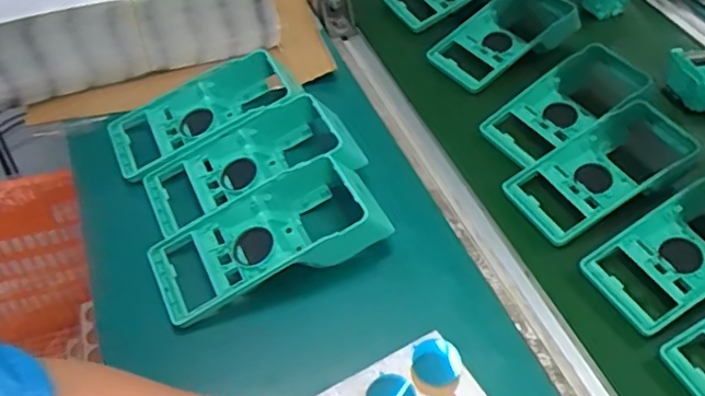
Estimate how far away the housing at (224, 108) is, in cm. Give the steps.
Edge pixels: (115, 157), (285, 66)
Real size ≈ 18.3 cm
Size in the image = √((285 - 115)² + (157 - 66)²) = 193 px
Focal length ≈ 620 px
Depth = focal length × real size / size in the image = 620 × 18.3 / 193 = 58.8 cm
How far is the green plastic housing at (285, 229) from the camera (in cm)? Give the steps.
Edge pixels: (161, 294), (368, 189)
Real size ≈ 18.8 cm
Size in the image = √((368 - 161)² + (294 - 189)²) = 232 px
Depth = focal length × real size / size in the image = 620 × 18.8 / 232 = 50.2 cm
